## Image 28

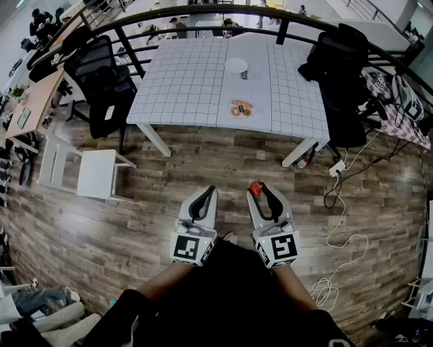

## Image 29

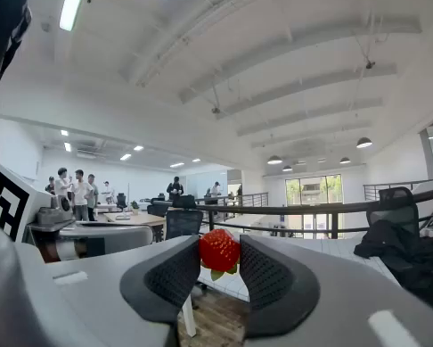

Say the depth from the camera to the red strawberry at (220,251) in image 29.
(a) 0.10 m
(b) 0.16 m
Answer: a
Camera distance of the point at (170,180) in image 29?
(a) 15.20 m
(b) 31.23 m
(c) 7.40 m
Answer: c
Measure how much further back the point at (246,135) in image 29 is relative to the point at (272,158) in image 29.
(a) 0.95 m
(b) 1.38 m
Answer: a
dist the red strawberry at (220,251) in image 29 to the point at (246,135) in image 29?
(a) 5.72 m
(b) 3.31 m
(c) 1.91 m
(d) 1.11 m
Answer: a
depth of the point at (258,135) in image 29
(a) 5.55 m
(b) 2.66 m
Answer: a
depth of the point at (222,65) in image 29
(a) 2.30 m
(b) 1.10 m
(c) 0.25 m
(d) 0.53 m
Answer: a
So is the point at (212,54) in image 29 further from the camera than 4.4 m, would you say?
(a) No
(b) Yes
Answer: a
